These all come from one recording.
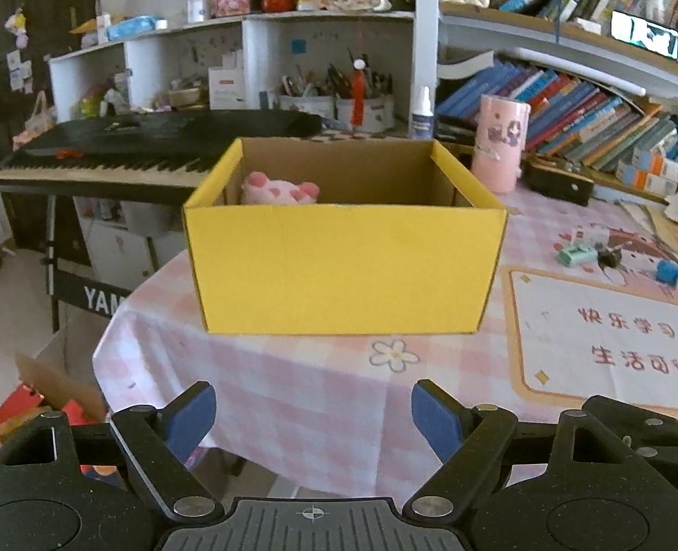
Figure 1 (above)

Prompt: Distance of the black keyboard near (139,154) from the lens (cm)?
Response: 76.0 cm.

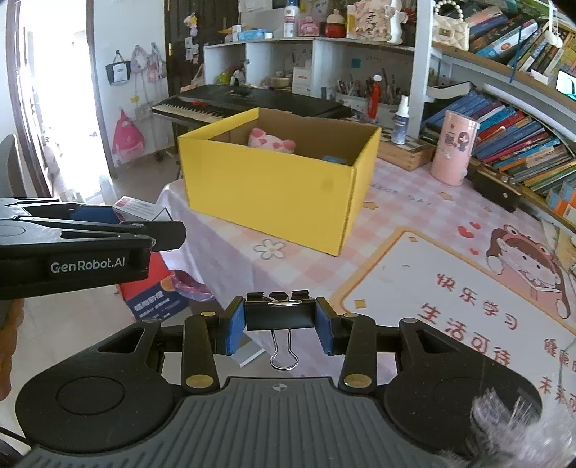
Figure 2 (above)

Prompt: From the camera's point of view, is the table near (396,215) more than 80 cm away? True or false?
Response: False.

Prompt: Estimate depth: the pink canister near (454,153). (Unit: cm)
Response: 46.6 cm.

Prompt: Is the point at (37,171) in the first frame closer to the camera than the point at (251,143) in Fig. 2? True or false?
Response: False.

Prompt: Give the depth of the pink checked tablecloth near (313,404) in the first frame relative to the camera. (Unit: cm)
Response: 33.0 cm.

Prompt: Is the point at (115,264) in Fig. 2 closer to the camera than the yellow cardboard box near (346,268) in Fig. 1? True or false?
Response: True.

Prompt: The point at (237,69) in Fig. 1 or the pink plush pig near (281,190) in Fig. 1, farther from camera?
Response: The point at (237,69) in Fig. 1.

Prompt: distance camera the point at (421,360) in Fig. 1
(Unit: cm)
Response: 31.3 cm.

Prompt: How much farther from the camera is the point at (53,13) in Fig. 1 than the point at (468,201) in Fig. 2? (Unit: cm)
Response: 64.2 cm.

